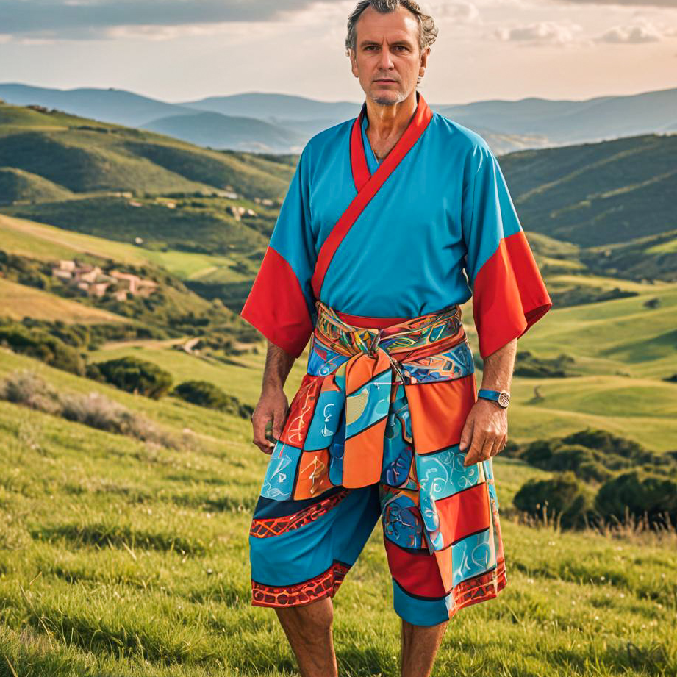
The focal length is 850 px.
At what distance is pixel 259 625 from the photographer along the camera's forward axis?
3.95 meters

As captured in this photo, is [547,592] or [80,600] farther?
[547,592]

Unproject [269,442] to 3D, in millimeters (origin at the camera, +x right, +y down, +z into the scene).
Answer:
(-251, 378, 3093)

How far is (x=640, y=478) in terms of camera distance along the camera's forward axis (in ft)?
35.3

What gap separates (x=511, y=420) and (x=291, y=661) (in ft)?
114

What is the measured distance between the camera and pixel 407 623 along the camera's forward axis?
2998 millimetres

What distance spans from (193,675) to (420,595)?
3.20ft

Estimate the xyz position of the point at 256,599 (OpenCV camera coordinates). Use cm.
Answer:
(-27, 88, 287)

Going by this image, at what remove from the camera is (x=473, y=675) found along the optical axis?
11.3ft

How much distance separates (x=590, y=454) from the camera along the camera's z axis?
2658 cm

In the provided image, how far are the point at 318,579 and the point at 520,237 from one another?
4.42ft

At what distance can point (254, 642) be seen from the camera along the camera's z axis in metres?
3.71

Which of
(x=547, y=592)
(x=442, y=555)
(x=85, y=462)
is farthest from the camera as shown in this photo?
(x=85, y=462)

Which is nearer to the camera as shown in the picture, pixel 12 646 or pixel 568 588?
pixel 12 646

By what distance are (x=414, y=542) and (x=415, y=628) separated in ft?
1.07

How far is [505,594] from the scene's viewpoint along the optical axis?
485 centimetres

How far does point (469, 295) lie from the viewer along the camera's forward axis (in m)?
3.00

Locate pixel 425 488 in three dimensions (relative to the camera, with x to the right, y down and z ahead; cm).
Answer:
(29, 49, 281)

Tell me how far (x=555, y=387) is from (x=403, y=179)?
48.4m

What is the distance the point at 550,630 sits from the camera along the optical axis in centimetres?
419

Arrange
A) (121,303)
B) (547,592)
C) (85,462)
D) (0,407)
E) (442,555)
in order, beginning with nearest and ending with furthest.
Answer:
(442,555)
(547,592)
(85,462)
(0,407)
(121,303)

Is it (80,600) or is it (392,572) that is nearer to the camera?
(392,572)

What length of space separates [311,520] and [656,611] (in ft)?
9.87
